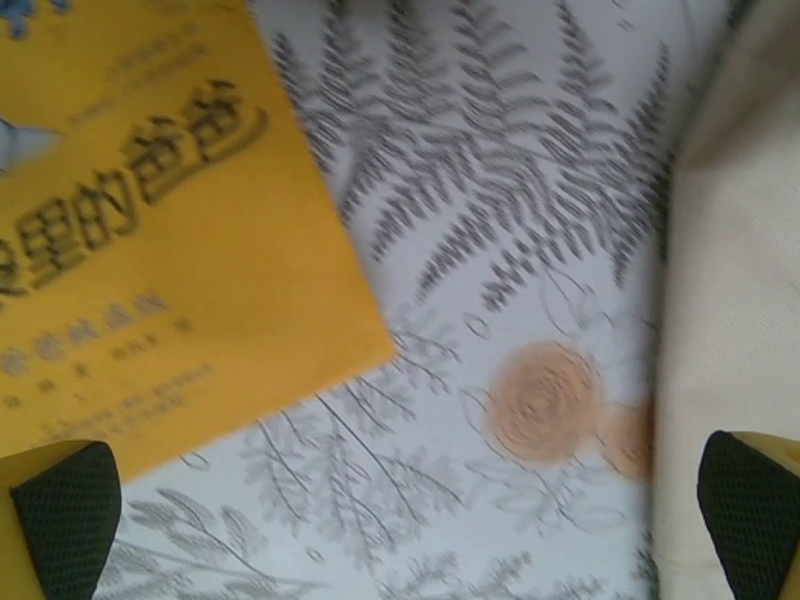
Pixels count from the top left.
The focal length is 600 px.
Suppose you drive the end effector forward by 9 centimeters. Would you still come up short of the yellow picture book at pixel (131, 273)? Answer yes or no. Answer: no
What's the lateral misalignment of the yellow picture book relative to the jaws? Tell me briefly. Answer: Looks like 6.6 centimeters left.
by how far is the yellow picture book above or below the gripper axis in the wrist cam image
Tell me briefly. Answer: A correction of 0.3 centimeters up.
